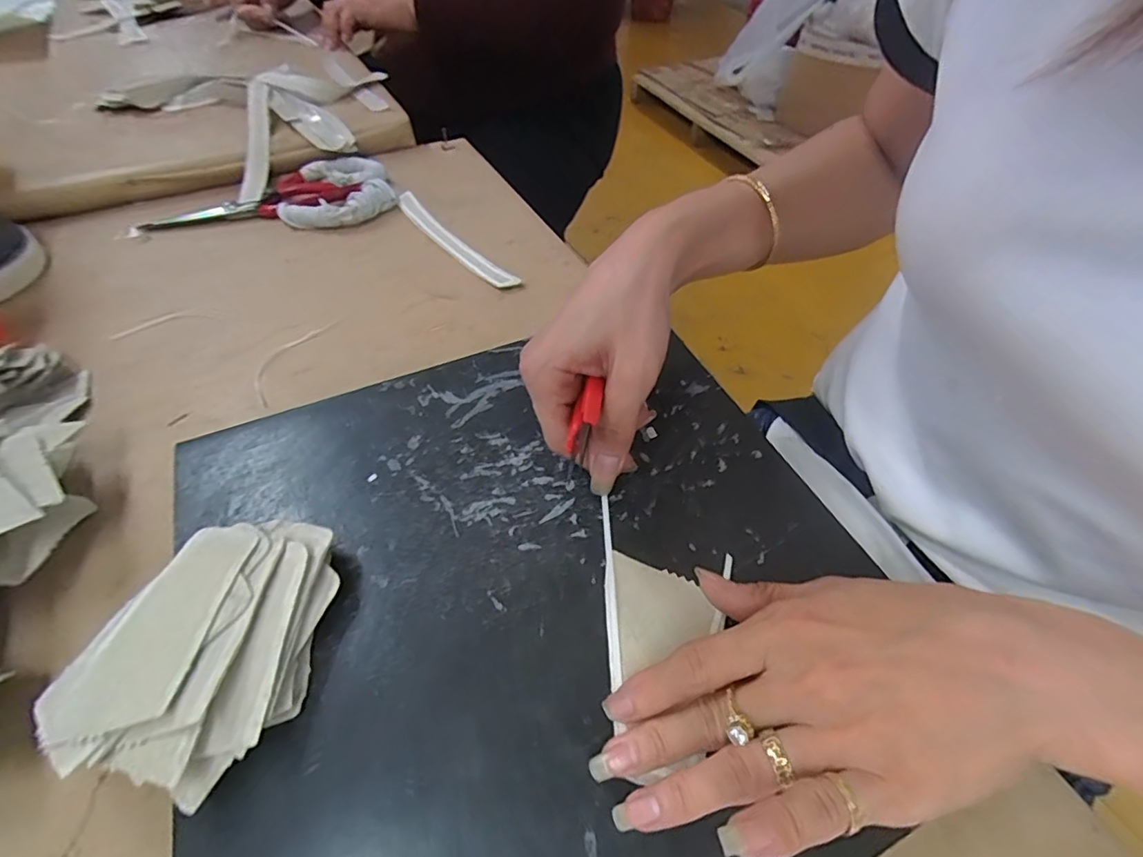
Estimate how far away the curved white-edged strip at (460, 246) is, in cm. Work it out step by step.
Endpoints: (398, 197), (513, 289)
Physical size ≈ 13.0 cm
Size in pixels = sqrt((513 - 398)^2 + (289 - 197)^2) = 147 px
Focal length ≈ 540 px
Depth = focal length * physical size / size in pixels = 540 * 13.0 / 147 = 47.8 cm
